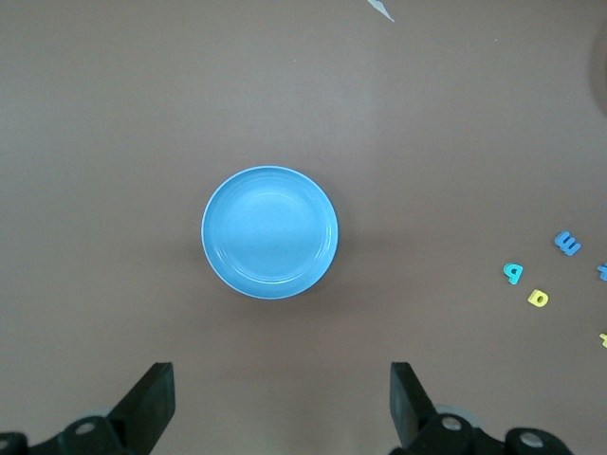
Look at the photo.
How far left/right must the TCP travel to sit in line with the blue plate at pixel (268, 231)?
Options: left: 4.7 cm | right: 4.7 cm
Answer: left: 4.7 cm
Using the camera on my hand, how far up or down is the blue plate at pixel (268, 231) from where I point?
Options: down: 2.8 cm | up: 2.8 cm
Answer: up: 2.8 cm
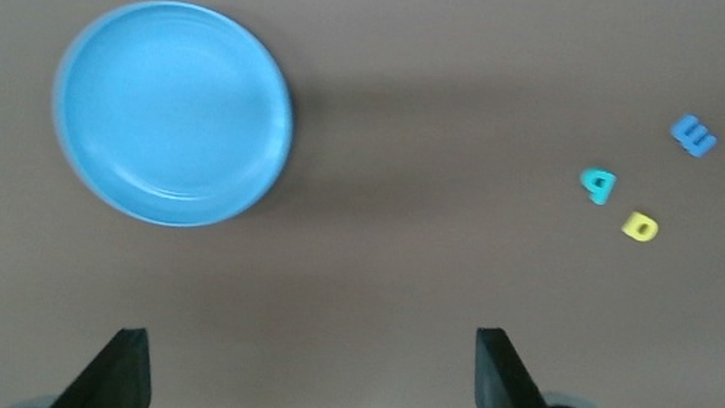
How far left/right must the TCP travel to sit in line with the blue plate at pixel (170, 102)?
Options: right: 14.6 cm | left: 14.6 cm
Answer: left: 14.6 cm
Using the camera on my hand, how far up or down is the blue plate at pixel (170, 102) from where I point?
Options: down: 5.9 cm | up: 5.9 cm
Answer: up: 5.9 cm
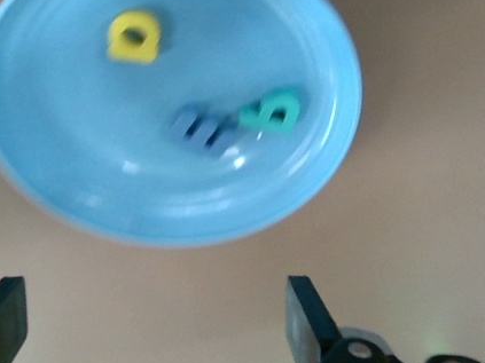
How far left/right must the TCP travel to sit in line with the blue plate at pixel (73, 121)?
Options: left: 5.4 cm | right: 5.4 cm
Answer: left: 5.4 cm
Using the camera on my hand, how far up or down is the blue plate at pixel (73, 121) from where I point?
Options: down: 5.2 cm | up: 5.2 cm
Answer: up: 5.2 cm
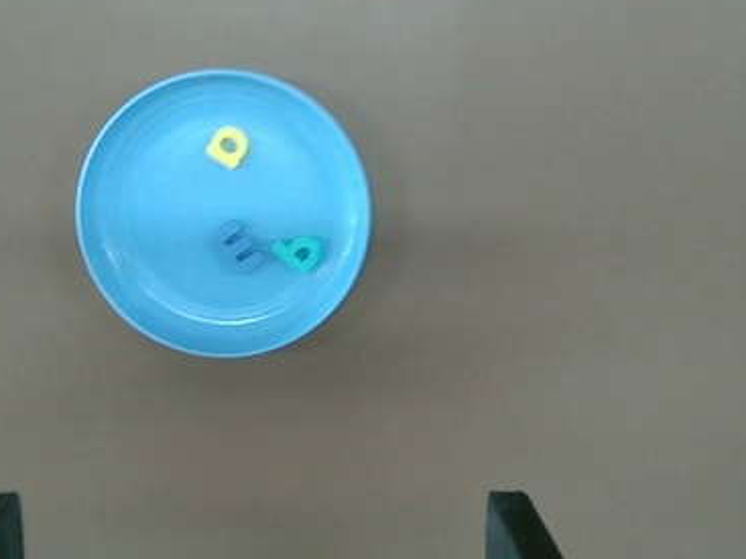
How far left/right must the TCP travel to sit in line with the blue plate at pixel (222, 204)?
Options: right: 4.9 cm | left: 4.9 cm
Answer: left: 4.9 cm
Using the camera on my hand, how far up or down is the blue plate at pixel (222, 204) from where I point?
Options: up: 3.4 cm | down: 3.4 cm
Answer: up: 3.4 cm
